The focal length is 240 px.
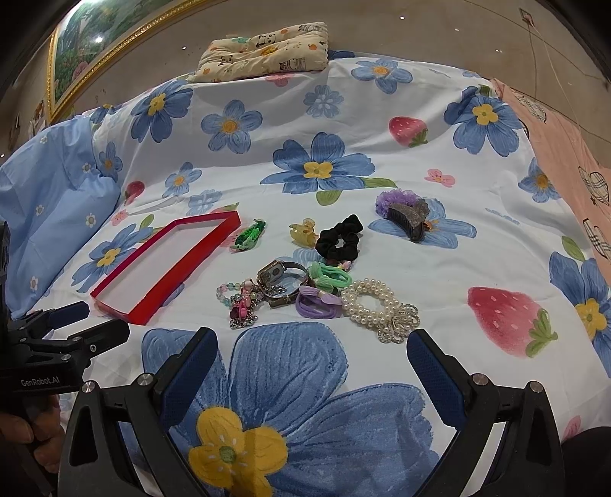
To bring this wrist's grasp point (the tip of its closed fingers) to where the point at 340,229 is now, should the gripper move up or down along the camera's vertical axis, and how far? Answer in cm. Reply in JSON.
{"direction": "up", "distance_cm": 8.2}

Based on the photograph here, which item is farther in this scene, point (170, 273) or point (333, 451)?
point (170, 273)

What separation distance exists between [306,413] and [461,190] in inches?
21.66

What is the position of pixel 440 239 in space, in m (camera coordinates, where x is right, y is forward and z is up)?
(0.188, 0.304, 0.033)

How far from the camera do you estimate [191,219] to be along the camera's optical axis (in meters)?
0.491

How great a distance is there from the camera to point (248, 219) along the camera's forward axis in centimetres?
45.0

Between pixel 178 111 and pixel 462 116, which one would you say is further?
pixel 178 111

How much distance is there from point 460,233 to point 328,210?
0.238 meters

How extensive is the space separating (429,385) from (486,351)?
13.6 centimetres

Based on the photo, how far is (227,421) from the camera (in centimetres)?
14.1

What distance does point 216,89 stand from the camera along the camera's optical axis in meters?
0.513

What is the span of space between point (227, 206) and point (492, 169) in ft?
2.193

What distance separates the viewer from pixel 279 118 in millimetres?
575

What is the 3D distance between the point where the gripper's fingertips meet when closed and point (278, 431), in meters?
0.087

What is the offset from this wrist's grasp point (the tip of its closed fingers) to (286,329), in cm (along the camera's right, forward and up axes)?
(-2.2, 7.1, -2.2)

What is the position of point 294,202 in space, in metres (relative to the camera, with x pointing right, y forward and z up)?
(-0.032, 0.464, 0.122)

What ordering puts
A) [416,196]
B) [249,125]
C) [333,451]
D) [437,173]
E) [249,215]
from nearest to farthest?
1. [333,451]
2. [416,196]
3. [249,215]
4. [437,173]
5. [249,125]

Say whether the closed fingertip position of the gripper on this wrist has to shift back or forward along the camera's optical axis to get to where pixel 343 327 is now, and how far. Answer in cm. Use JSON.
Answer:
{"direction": "forward", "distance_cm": 8.0}

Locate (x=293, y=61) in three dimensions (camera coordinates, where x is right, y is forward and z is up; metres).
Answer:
(-0.050, 0.491, 0.575)

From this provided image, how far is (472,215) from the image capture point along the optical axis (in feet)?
1.163

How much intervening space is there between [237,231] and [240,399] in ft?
1.070

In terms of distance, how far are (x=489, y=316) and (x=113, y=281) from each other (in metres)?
0.605

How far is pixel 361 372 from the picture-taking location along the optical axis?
16.4cm

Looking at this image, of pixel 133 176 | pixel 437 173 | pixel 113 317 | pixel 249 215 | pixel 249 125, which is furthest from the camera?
pixel 133 176

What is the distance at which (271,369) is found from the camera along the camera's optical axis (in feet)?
0.553

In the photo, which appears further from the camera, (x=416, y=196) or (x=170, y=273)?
(x=416, y=196)

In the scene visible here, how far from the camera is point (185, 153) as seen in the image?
1.983ft
